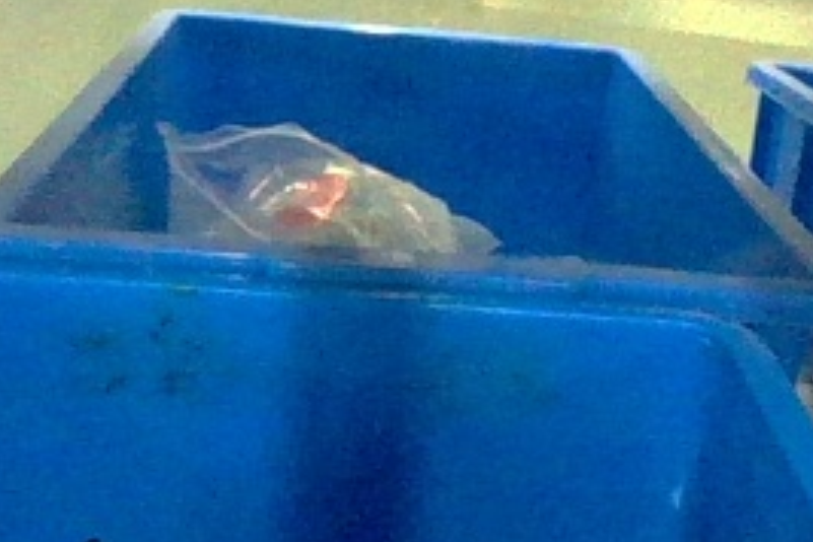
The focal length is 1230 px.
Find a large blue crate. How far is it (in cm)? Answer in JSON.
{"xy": [601, 184], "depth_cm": 89.2}
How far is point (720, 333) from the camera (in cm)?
44.1
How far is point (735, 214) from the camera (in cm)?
59.8
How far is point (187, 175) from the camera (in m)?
0.685
